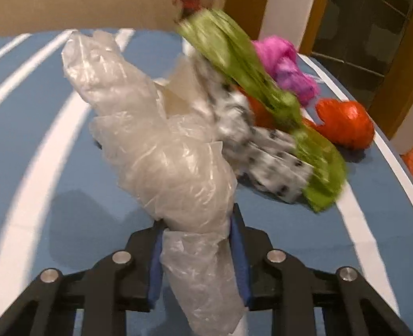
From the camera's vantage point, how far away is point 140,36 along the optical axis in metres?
0.402

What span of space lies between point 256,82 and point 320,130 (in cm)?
10.2

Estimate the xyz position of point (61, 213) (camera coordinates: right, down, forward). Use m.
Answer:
(-0.099, 0.033, 0.144)

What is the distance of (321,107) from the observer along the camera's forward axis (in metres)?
0.221

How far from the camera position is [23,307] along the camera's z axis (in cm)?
4.6

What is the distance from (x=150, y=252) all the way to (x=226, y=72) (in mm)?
133

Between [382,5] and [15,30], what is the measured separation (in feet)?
6.527

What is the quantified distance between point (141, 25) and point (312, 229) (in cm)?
91.8

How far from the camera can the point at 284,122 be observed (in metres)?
0.186

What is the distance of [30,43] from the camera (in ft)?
1.137

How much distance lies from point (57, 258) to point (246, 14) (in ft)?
3.106

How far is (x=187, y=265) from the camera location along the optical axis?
0.095m

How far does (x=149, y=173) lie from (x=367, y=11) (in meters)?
1.632

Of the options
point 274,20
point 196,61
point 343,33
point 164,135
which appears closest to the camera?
point 164,135

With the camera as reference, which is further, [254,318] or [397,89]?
[397,89]

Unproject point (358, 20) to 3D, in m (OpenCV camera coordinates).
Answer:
(0.920, -0.861, 1.043)

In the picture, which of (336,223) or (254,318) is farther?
(336,223)

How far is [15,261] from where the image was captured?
0.111m

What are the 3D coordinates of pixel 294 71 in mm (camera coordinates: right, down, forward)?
(87, -93, 216)

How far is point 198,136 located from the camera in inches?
4.48

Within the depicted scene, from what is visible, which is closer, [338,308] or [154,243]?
[338,308]

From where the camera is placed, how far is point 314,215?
18.2 centimetres

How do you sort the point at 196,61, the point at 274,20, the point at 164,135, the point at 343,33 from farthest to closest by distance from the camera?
the point at 343,33
the point at 274,20
the point at 196,61
the point at 164,135
